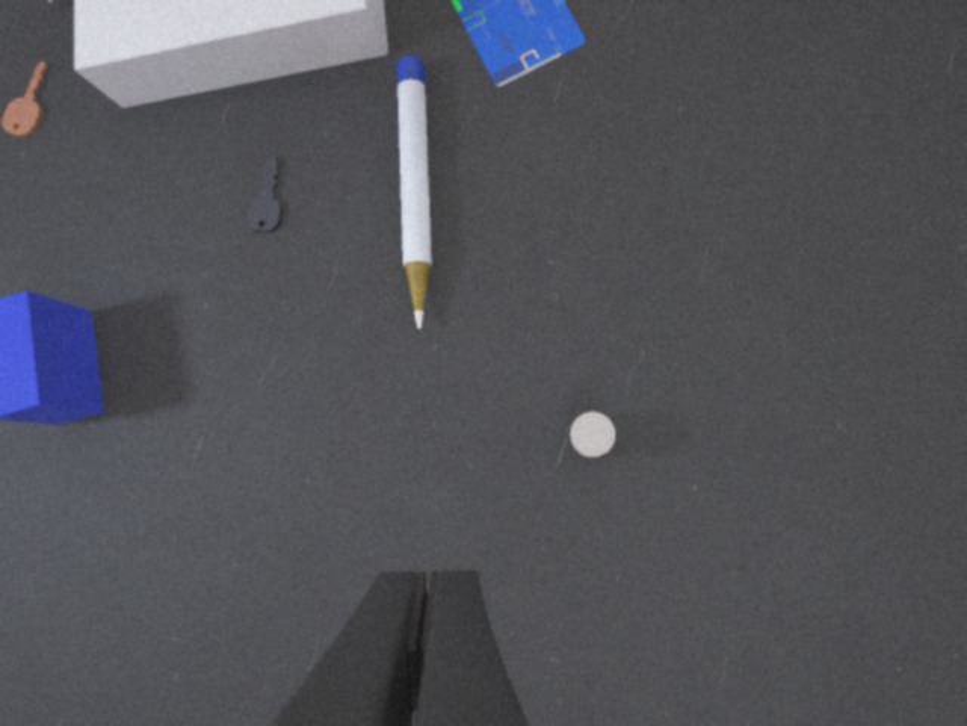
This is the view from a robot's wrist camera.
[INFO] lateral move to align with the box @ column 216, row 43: 5.2 inches left
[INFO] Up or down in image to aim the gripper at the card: up
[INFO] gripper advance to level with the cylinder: 7.1 inches
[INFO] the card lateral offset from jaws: 1.1 inches right
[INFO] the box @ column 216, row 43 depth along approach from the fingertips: 11.2 inches
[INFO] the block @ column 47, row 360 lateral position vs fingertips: 8.3 inches left
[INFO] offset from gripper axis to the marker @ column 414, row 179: 1.0 inches left, then 2.5 inches up
